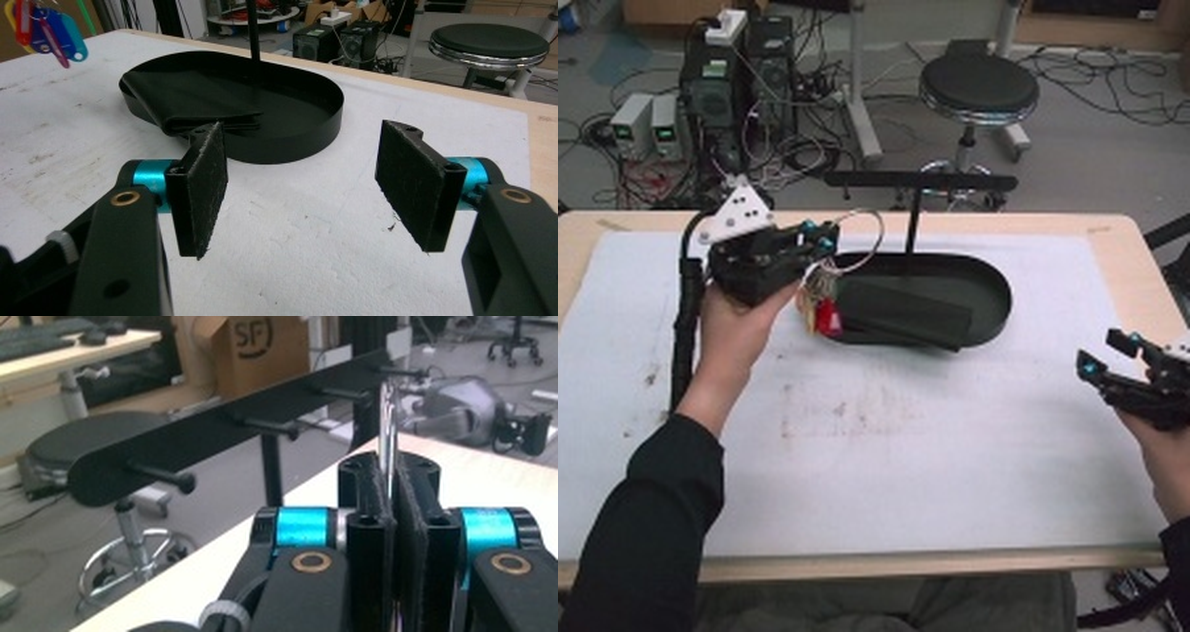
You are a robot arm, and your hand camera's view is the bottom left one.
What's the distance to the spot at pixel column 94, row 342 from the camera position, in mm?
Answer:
1432 mm
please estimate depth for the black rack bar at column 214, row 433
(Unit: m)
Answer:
0.243 m
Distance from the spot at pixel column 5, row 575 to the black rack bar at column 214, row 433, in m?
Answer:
1.575 m
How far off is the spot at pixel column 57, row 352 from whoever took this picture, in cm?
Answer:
139.3 cm
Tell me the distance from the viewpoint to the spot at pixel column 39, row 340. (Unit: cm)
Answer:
144.4 cm
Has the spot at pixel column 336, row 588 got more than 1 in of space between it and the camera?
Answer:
Yes
